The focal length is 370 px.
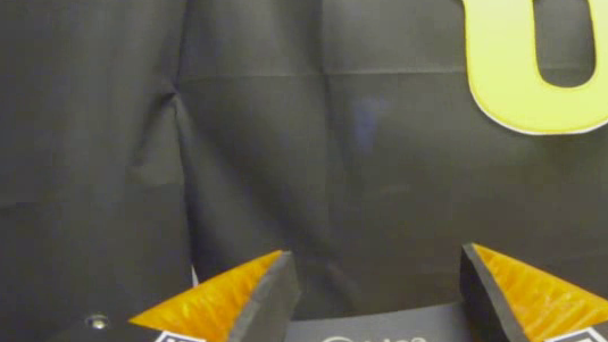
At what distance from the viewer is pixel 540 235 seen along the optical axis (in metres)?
0.538

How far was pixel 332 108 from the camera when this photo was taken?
62.2cm

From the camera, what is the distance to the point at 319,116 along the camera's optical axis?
0.634 meters

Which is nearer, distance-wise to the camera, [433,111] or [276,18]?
[433,111]

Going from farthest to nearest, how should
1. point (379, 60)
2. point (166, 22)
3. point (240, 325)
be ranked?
point (166, 22) → point (379, 60) → point (240, 325)

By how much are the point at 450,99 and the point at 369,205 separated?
25.1cm

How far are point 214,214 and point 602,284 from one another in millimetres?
799

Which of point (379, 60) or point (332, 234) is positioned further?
point (332, 234)

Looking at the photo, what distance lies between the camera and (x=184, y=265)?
0.739 m

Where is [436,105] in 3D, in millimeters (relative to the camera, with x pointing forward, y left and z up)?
(549, -214, 117)

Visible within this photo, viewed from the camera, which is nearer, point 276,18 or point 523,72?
point 523,72

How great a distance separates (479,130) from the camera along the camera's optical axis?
20.89 inches

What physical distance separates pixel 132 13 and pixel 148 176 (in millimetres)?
353

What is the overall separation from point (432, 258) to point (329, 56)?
455 mm

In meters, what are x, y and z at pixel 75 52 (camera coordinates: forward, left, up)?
(0.522, 0.418, 0.196)

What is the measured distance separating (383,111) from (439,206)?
0.208m

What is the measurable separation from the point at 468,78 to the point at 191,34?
0.554 metres

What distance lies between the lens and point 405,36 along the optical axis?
54.8cm

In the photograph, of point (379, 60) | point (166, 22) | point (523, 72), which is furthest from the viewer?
point (166, 22)

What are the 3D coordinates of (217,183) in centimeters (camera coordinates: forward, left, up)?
(72.8, 17.5, -3.4)

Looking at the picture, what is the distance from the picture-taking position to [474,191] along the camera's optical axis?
559mm

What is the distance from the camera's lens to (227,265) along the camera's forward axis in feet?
2.544

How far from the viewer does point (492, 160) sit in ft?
1.753
